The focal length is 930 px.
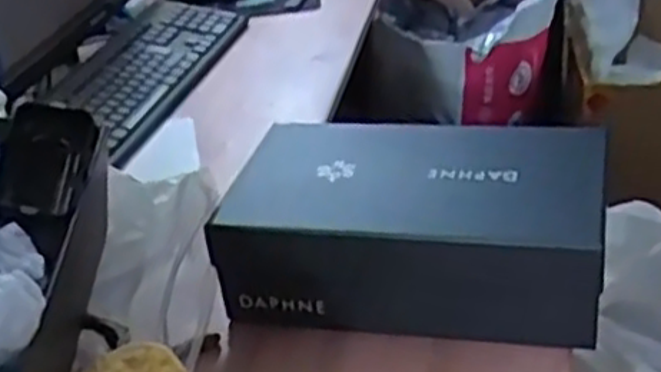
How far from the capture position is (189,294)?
0.751 m

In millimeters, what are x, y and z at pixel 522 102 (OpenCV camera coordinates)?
(361, -157, 1762)

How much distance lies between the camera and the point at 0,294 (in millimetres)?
439

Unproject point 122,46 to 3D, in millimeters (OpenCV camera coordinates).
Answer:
(-268, -180, 1197)

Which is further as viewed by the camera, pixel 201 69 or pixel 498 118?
pixel 498 118

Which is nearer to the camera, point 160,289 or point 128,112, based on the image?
point 160,289

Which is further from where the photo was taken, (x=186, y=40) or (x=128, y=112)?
(x=186, y=40)

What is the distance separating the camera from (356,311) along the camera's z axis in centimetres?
71.5

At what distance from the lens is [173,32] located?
4.120 ft

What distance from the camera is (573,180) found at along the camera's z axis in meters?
0.735

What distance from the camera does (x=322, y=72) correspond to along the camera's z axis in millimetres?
1270

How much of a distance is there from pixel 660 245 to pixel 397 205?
0.345 m

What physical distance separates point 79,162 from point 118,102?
0.486m

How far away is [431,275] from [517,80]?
1.095 metres

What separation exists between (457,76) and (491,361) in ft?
3.511

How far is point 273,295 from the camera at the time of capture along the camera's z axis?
735 mm

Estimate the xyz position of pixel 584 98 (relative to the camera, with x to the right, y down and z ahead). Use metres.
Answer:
(0.440, -0.152, 1.631)

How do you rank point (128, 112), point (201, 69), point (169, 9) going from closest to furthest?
point (128, 112) → point (201, 69) → point (169, 9)

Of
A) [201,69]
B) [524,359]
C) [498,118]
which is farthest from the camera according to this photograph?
[498,118]

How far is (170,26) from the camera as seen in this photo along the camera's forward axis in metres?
1.264

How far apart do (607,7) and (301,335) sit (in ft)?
4.468

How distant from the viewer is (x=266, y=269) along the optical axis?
71.5 cm

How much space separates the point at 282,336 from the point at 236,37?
634mm
